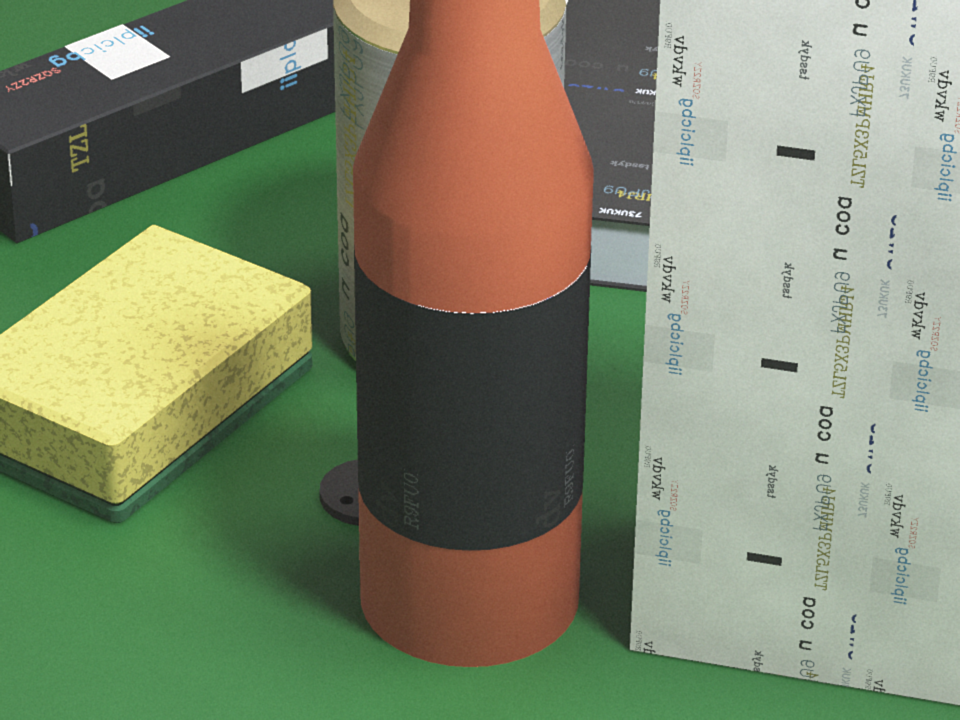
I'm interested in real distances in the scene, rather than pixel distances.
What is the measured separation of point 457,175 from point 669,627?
0.15 m

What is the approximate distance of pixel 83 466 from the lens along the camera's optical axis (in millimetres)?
896

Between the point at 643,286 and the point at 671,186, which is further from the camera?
the point at 643,286

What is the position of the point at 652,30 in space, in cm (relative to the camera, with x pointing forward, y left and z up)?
(107.9, -5.8, 11.1)

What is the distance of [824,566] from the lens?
32.52 inches

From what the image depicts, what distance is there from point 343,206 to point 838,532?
7.74 inches

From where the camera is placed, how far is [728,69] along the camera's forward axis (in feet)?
2.46

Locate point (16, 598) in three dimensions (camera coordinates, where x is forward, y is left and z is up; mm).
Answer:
(875, 127, -65)

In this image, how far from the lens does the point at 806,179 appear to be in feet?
2.50

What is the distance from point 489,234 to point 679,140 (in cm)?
5.1

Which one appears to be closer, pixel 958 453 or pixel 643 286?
pixel 958 453

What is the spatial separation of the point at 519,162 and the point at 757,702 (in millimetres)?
168

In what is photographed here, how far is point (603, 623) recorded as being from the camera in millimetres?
868

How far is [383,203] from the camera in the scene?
78.0 cm

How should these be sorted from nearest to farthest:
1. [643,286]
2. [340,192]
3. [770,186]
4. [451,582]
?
[770,186], [451,582], [340,192], [643,286]

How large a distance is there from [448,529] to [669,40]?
0.15 m

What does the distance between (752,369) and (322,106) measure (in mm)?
318

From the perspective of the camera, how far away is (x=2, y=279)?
100.0 centimetres

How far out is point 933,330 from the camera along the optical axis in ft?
2.55

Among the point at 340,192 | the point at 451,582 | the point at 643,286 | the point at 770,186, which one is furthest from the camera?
the point at 643,286

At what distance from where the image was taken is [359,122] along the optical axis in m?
0.91

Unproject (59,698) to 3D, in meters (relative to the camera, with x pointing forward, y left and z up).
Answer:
(0.842, 0.111, -0.089)
